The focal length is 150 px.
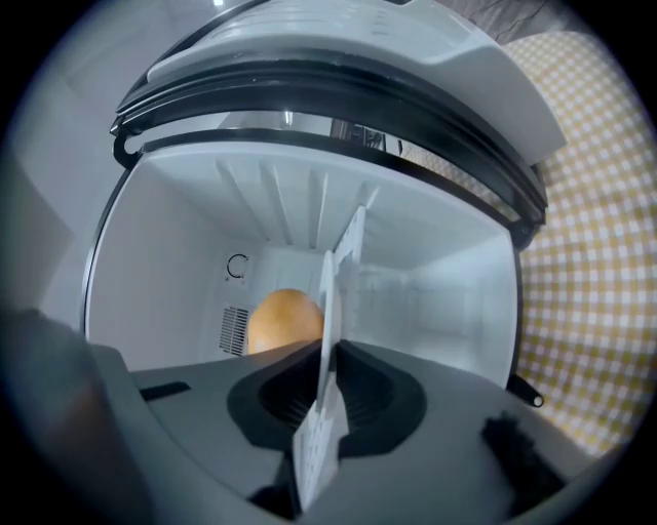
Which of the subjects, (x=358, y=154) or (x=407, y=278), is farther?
(x=407, y=278)

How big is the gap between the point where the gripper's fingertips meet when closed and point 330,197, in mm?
113

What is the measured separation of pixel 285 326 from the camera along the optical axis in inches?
4.32

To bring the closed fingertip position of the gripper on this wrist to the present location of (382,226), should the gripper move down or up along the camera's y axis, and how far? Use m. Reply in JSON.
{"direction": "up", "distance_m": 0.093}

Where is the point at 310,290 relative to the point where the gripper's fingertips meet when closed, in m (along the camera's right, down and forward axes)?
(-0.030, -0.003, 0.167)

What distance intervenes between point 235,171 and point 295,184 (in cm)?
5.1

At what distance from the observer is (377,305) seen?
0.30 metres

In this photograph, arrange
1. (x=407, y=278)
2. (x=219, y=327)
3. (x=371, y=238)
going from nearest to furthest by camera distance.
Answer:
(x=371, y=238)
(x=219, y=327)
(x=407, y=278)

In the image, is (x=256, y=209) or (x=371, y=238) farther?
(x=371, y=238)

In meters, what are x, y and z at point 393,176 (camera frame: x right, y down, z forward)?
(0.046, -0.063, 0.100)

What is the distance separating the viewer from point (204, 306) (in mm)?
212

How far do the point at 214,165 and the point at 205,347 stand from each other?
28.0 centimetres

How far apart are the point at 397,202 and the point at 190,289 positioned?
28.4 cm

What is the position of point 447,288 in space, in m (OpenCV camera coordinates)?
(0.179, 0.040, 0.205)

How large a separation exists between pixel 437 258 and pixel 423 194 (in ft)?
0.52

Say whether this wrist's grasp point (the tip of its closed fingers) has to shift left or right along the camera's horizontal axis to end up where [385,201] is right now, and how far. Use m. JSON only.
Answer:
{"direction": "right", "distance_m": 0.054}

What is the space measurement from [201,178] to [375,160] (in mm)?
152

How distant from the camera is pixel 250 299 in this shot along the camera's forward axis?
0.834ft

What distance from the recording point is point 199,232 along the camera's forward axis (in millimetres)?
183

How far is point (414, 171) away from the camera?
10.2cm

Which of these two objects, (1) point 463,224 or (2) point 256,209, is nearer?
(1) point 463,224

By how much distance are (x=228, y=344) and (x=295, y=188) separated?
0.932 ft

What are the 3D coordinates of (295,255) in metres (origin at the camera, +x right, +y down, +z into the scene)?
(-0.066, -0.013, 0.280)

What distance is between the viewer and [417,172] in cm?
10.3

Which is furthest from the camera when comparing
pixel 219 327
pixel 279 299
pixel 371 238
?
pixel 219 327

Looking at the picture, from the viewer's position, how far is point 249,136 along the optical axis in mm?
85

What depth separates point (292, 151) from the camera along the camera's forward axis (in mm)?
89
